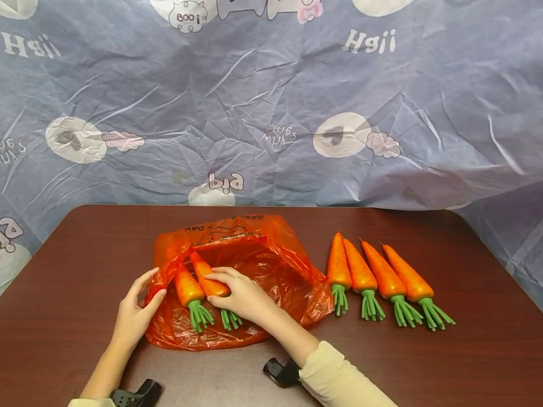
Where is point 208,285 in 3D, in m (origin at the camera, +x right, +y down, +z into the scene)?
(-0.111, 0.162, 0.463)

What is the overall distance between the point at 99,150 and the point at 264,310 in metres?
0.56

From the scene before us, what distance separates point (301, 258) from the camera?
472 millimetres

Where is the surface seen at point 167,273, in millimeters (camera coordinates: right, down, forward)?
(-178, 134, 443)

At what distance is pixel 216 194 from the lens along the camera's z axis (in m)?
0.76

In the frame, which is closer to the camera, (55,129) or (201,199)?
(55,129)

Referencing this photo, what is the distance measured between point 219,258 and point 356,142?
0.44 m

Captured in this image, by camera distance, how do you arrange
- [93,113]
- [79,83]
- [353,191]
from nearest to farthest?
[79,83]
[93,113]
[353,191]

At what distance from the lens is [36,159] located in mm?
573

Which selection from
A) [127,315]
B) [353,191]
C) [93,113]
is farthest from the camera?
[353,191]

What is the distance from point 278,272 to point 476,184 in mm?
384

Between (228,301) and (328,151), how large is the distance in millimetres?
471

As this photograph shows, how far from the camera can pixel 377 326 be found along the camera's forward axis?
18.90 inches

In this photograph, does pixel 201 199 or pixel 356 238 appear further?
pixel 201 199

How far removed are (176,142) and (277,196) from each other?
32.9cm

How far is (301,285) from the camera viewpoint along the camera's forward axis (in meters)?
0.53

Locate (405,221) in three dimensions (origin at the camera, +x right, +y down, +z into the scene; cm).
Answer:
(33.4, 5.0, 71.4)

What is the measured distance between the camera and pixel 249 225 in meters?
0.55

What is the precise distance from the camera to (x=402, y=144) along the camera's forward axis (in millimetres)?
588

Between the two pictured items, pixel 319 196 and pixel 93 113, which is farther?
pixel 319 196

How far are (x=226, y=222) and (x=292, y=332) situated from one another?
0.911 ft

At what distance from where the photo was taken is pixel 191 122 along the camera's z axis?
585 mm

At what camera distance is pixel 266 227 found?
1.773 feet
